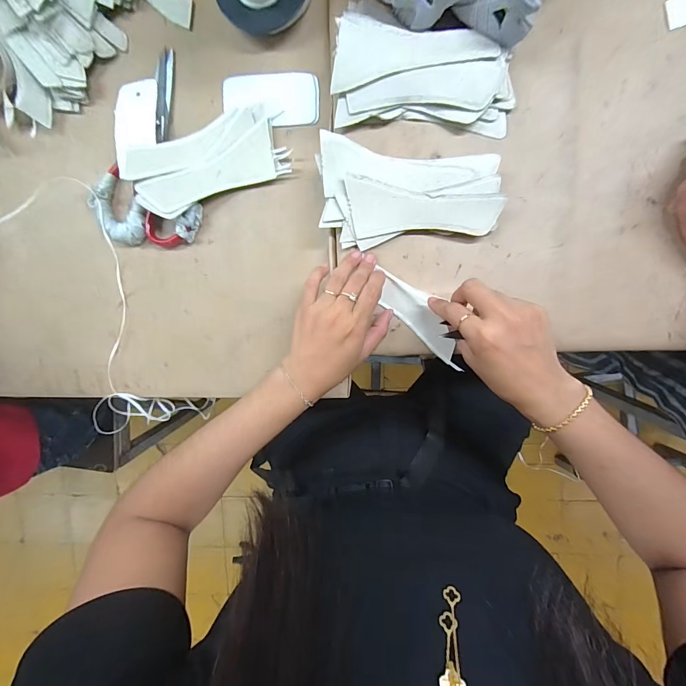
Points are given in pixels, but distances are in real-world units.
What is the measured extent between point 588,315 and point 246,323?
0.385 meters

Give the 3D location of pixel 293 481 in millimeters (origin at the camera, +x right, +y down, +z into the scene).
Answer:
(-58, 163, 403)

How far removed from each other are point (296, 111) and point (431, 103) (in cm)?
15.0

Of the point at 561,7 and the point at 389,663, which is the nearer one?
the point at 389,663

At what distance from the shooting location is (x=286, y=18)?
365mm

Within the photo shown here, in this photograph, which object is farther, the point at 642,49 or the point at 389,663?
the point at 642,49

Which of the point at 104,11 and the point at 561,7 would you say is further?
the point at 104,11

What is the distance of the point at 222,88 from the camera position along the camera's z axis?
0.389 m

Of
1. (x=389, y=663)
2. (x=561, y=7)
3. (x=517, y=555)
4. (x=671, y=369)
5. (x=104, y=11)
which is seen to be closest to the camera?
(x=389, y=663)

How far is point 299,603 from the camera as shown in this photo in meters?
0.194

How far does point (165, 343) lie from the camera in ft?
1.406

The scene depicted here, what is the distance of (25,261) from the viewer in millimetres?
422

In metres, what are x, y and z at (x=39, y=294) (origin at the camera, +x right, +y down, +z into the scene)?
(-0.380, -0.060, 0.428)

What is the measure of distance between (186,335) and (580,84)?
50.3 cm

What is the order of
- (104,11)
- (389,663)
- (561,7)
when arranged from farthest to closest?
(104,11), (561,7), (389,663)

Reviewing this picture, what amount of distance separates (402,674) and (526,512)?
1.351 metres

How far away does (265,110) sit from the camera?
1.257ft

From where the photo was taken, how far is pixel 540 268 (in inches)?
14.14

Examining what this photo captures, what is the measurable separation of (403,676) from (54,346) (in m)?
0.506

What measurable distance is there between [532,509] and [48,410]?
1.457 metres

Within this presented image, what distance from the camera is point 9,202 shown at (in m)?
0.422

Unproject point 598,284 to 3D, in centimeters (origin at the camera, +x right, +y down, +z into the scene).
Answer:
(26.9, -6.2, 36.0)

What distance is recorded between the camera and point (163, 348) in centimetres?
42.9
